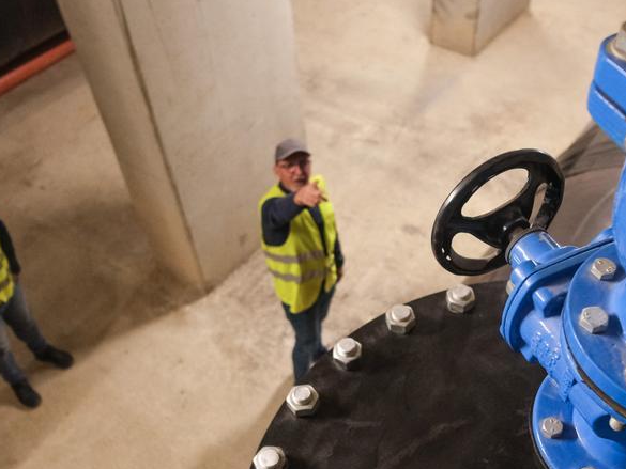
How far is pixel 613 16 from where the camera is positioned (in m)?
4.44

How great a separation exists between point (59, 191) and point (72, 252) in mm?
453

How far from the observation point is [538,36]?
4.36m

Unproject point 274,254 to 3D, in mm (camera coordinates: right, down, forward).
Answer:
(-119, 68, 2333)

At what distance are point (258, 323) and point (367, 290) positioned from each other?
1.59 ft

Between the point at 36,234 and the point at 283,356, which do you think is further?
the point at 36,234

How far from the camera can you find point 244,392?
111 inches

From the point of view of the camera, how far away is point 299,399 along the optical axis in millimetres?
1008

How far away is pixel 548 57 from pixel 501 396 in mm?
3606

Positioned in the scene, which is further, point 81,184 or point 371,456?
point 81,184

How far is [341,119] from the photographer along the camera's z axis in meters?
3.93

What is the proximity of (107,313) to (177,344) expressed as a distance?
0.37 m

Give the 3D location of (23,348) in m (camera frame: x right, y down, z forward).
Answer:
(-1.20, 0.48, 3.11)

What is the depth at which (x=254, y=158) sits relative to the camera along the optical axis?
9.84 ft

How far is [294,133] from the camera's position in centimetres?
316

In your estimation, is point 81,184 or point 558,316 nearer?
point 558,316

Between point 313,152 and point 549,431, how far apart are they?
3.01m

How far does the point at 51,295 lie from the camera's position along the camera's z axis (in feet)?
10.8

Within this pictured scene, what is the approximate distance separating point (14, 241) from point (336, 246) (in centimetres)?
183

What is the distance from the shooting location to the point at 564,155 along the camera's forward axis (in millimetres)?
1829

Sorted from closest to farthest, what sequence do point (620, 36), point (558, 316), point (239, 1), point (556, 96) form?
point (620, 36) < point (558, 316) < point (239, 1) < point (556, 96)

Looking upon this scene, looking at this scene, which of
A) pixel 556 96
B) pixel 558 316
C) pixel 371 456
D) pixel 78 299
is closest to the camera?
pixel 558 316

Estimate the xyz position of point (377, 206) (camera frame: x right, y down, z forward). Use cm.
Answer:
(31, -13, 344)
